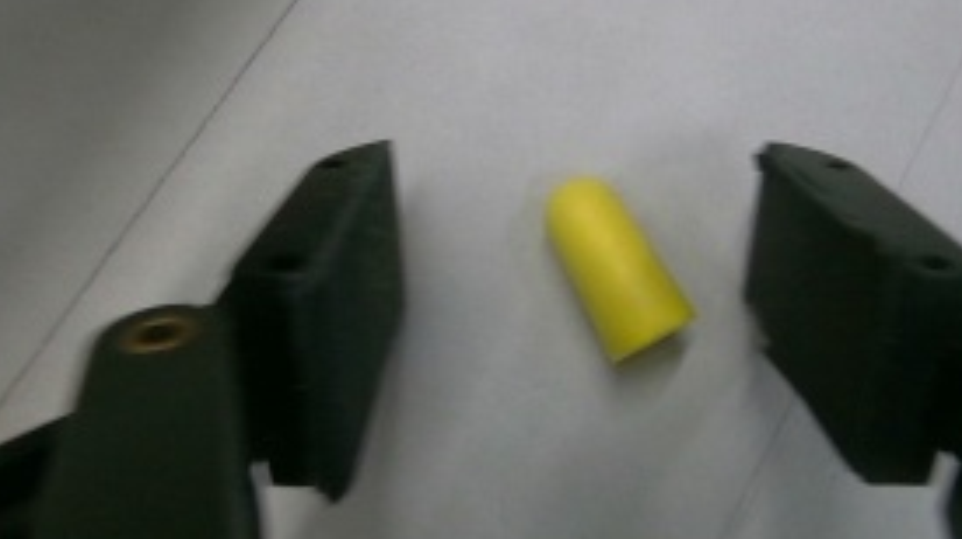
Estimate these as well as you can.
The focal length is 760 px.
lens-to-small yellow plug at pixel [620, 271] distance: 0.10m
the small yellow plug at pixel [620, 271] breadth: 0.01m
